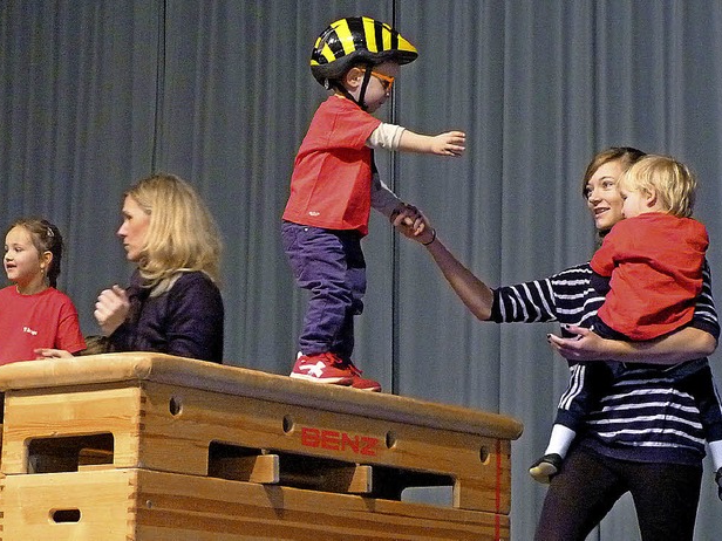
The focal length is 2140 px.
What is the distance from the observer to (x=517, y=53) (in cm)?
748

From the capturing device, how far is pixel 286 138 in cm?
854

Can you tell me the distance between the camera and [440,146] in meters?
4.57

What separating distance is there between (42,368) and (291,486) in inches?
35.8

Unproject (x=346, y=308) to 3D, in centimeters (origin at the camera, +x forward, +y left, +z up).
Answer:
(480, 3, -9)

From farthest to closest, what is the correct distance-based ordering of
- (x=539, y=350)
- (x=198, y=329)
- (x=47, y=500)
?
1. (x=539, y=350)
2. (x=198, y=329)
3. (x=47, y=500)

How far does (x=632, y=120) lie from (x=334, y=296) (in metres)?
2.48

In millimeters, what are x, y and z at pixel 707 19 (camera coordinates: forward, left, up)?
(6864, -1112, 807)

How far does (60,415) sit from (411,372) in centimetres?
388

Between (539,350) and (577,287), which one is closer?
(577,287)

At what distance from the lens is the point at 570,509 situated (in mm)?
4327

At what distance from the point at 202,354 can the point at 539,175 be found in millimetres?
2983

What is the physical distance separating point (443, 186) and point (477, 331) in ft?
1.94

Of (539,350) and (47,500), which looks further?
(539,350)

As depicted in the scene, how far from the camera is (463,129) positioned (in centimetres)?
767

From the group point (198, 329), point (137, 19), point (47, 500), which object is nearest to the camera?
point (47, 500)

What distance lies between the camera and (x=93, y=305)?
928 cm

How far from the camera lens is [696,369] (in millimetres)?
4457

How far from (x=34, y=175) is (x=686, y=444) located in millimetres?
5970

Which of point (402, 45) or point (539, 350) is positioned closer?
point (402, 45)

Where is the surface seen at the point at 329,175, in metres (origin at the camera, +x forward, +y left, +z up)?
(4.84, 0.07, 0.22)

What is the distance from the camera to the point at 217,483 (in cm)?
388

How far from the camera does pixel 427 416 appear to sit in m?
4.62
